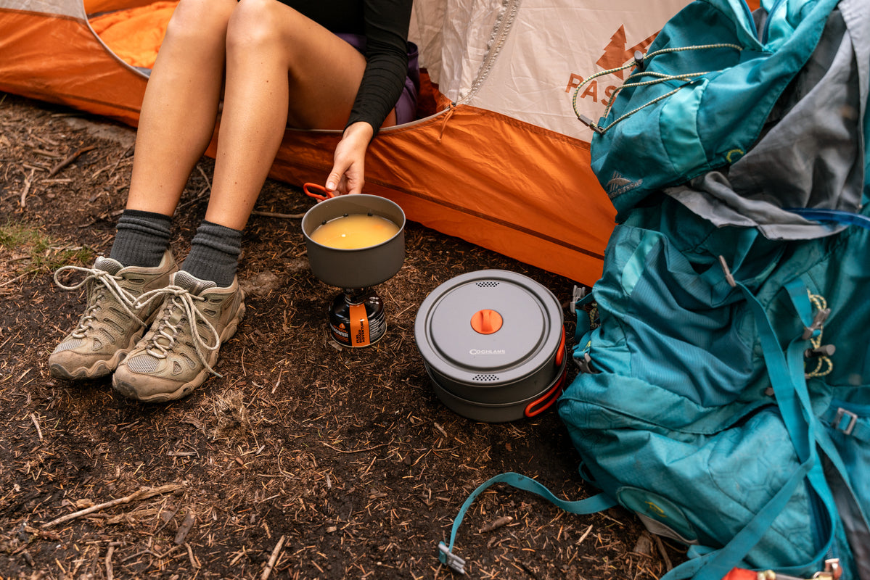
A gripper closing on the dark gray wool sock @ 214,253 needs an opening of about 0.08 m.
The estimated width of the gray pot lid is 0.20 m.
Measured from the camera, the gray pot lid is 1.16 m away.
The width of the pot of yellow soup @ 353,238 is 0.15 m.
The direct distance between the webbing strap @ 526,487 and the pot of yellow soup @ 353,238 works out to 0.42 m.
